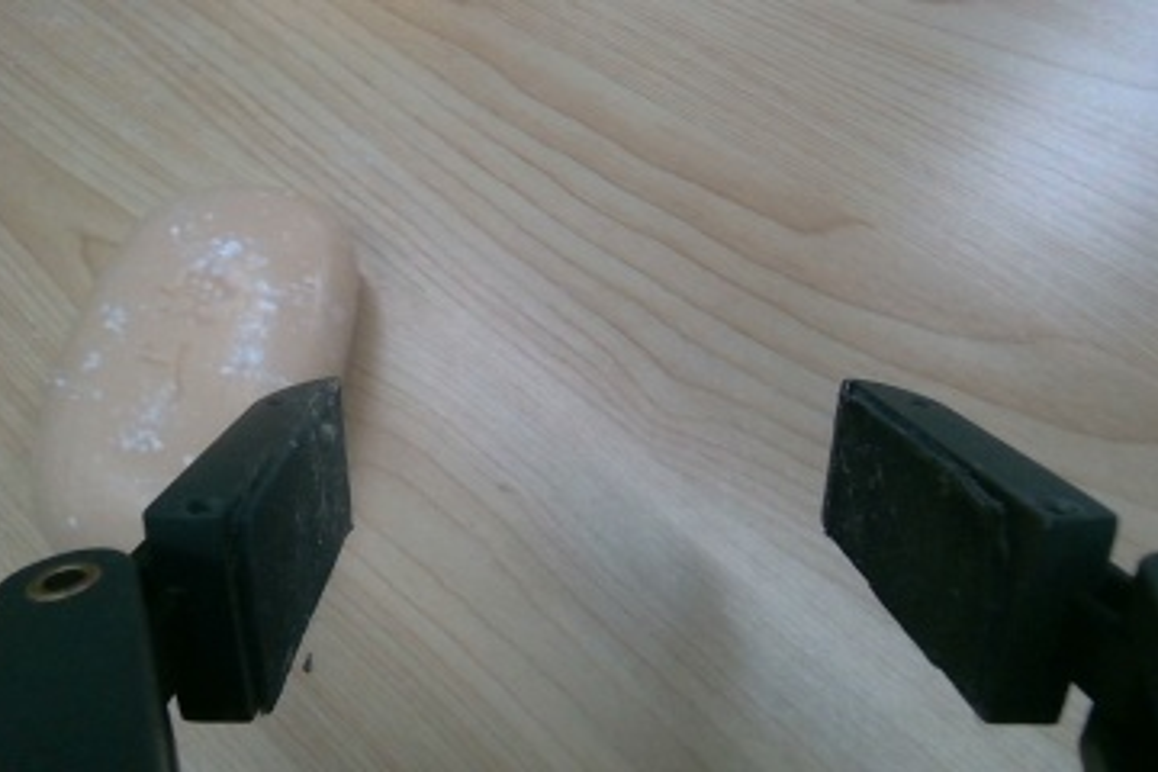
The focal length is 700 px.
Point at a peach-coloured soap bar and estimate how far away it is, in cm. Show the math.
Pixel: (220, 316)
Edge pixels: (40, 465), (332, 222)
Size in pixels = √((332 - 40)² + (465 - 222)²) = 380 px
Real size ≈ 7.3 cm
Depth = focal length · real size / size in pixels = 700 · 7.3 / 380 = 13.4 cm
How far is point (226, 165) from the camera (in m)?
0.191
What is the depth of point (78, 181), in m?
0.190
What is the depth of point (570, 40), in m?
0.207
